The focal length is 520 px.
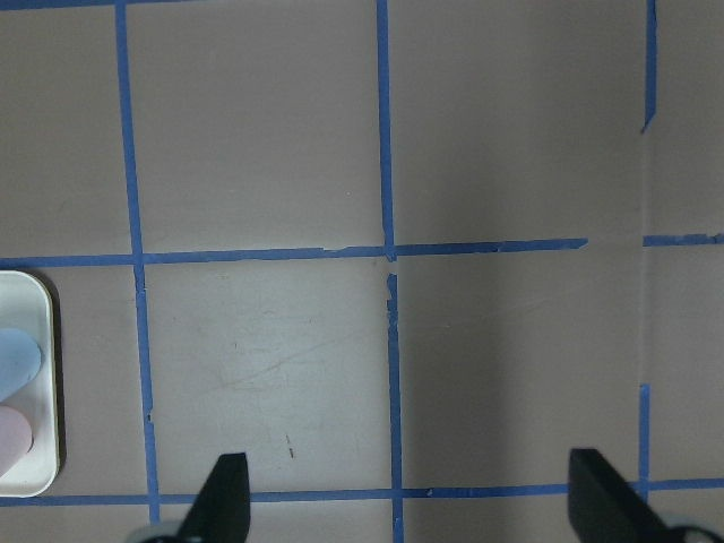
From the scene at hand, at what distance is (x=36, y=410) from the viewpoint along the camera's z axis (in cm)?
50.7

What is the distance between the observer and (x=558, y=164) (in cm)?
48.7

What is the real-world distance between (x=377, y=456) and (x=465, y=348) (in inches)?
5.37

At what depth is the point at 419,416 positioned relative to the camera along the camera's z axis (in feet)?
1.673

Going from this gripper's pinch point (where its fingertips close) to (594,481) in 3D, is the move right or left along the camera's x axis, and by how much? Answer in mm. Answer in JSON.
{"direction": "right", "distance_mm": 44}

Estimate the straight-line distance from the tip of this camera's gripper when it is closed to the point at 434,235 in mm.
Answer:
351

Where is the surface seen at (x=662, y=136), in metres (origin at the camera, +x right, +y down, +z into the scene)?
(0.274, -0.127, 0.484)

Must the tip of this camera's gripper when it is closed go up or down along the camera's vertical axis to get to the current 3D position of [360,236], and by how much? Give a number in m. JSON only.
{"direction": "up", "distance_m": 0.092}

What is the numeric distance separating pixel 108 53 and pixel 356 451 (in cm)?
44.2

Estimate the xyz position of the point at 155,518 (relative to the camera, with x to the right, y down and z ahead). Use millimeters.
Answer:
(-209, 244, 522)

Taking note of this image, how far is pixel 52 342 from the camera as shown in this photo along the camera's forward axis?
19.67 inches

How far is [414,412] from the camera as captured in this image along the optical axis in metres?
0.510

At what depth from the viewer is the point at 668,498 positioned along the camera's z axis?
0.516 m

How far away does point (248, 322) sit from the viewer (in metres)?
0.503

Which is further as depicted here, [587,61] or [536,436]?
[536,436]

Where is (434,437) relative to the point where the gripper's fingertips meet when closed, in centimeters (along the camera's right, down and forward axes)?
(5.6, 10.2, 35.1)

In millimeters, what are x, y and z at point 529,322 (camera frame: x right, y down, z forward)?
(157, 47, 500)

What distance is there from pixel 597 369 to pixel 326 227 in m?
0.293

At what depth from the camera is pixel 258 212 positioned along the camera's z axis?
0.493 meters

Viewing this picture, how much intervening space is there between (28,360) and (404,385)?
0.351m

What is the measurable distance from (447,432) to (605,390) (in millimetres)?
158

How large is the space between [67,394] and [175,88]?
312mm

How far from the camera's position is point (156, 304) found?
0.502 metres
